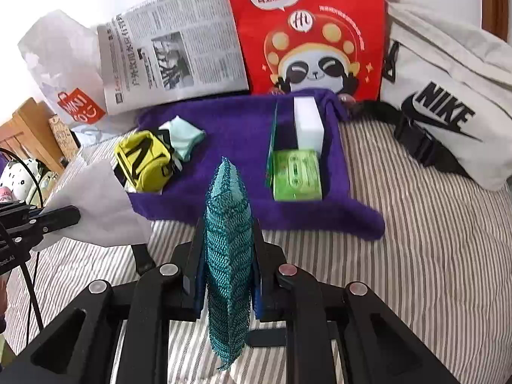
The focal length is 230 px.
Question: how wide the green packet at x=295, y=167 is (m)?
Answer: It's about 0.052 m across.

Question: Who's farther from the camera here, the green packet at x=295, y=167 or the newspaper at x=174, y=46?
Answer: The newspaper.

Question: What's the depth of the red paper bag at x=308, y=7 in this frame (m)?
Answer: That's 0.258 m.

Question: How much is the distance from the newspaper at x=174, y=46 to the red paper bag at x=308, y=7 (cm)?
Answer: My estimate is 22.8 cm.

